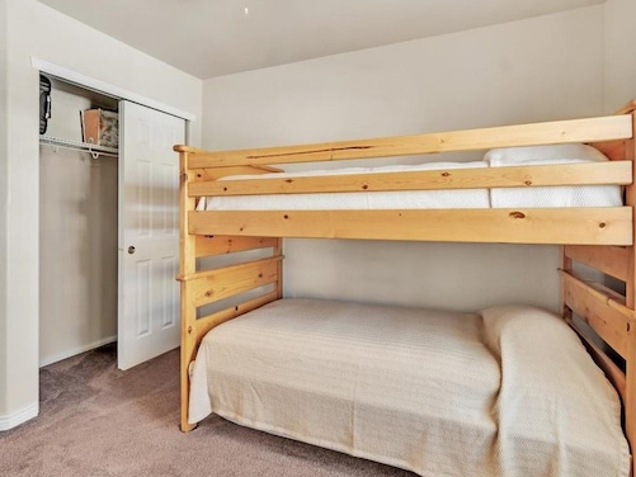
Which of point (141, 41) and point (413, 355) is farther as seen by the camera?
point (141, 41)

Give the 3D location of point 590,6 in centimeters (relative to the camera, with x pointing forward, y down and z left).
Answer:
(200, -138, -163)

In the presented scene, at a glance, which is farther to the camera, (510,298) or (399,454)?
(510,298)

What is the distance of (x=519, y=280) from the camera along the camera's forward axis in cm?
218

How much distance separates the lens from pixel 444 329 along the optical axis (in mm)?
1799

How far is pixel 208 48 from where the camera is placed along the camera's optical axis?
2558 mm

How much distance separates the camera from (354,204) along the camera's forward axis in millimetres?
1527

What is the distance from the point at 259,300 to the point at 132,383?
103cm

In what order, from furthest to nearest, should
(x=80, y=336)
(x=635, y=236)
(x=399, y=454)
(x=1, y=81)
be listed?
(x=80, y=336) → (x=1, y=81) → (x=399, y=454) → (x=635, y=236)

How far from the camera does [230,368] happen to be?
1.75 meters

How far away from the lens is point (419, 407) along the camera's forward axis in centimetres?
139

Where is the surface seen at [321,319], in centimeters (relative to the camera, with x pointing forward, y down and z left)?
(199, 47, -2)

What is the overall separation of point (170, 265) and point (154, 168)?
838 mm

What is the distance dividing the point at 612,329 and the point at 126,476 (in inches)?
82.9

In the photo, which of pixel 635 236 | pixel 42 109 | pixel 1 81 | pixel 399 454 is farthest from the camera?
pixel 42 109

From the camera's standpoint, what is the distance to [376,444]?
1.47m

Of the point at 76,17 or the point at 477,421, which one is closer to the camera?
the point at 477,421

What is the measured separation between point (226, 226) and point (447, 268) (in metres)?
1.51

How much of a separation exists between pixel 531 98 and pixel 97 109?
318 centimetres

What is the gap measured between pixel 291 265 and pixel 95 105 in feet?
7.17

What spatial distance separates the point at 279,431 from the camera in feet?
5.40

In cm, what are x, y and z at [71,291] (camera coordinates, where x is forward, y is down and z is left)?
(284, 44, 205)

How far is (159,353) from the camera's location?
9.40ft
